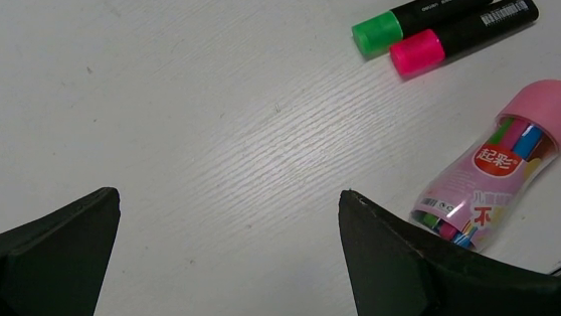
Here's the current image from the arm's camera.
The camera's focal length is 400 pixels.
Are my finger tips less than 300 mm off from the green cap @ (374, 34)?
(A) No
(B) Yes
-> B
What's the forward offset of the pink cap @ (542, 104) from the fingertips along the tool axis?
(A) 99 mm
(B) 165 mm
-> A
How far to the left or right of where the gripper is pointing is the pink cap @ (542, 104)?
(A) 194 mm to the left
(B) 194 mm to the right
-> B
